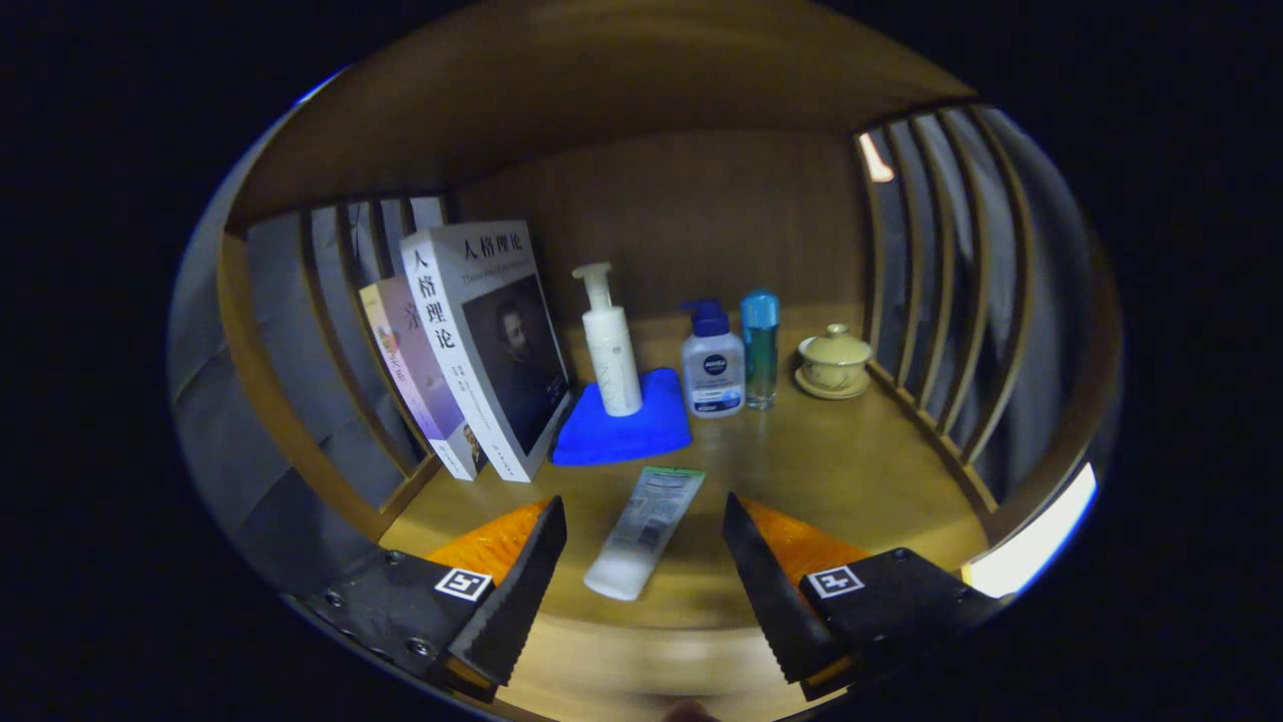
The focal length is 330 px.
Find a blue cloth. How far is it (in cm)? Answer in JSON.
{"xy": [603, 439], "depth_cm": 28.1}
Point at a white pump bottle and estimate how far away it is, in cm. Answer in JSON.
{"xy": [603, 317], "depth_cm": 27.4}
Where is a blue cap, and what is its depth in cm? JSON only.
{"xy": [759, 307], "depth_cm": 25.2}
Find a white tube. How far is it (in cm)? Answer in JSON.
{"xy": [666, 487], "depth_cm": 24.5}
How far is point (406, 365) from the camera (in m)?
0.199
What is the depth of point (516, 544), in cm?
9.7
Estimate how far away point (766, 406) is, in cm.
31.5
